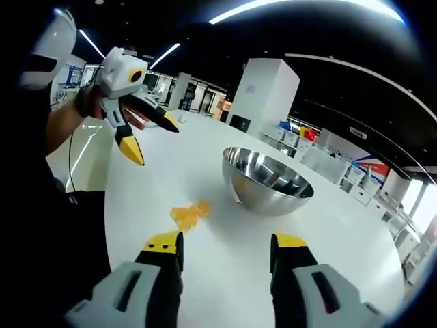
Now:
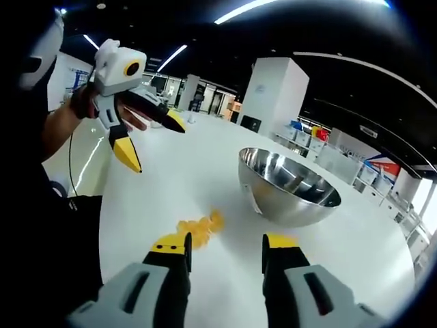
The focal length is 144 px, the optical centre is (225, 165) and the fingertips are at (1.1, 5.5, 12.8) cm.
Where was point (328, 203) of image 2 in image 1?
[302, 195]
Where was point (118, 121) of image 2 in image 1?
[123, 121]
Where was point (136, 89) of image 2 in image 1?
[137, 93]
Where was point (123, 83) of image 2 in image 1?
[127, 87]
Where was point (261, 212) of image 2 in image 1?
[241, 202]
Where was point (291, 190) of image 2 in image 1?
[270, 185]
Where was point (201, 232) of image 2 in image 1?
[190, 217]
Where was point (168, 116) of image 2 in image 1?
[165, 117]
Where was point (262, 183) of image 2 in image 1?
[242, 178]
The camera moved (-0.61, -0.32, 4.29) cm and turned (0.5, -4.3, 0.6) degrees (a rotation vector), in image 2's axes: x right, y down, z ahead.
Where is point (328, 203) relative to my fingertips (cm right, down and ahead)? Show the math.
Match in image 1: (302, 195)
Lens distortion: too large to triangulate
Depth ≈ 19.7 cm
Right of the camera ≈ 17.9 cm
Down from the camera ≈ 6.6 cm
Offset = (right, down, depth) - fingertips = (17.9, 6.6, 19.7) - (1.1, 5.5, 12.8) = (16.8, 1.1, 6.9) cm
Is that point where the fingertips would close? no
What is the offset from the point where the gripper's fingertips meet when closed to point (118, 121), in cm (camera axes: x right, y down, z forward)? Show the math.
Match in image 1: (123, 121)
Lens distortion: large, but it mostly cancels out here
Corrected for the turn = (123, 121) rotated by (-0.5, 4.3, -0.6) degrees = (138, 125)
Disparity in x = 138 - 118 = 20 px
Pixels from centre = 138 - 225 = -87 px
Depth = (focal length × move right - pixels from centre × move ahead) / disparity = (144 × (-0.61) - (-87) × 4.29) / 20 = (-87.84 - (-373.23)) / 20 = 285.39 / 20 = 14.3 cm
Right of the camera ≈ -13.9 cm
Down from the camera ≈ -5.7 cm
Offset = (right, down, depth) - fingertips = (-13.9, -5.7, 14.3) - (1.1, 5.5, 12.8) = (-15.0, -11.2, 1.5) cm
Is that point where the fingertips would close? no
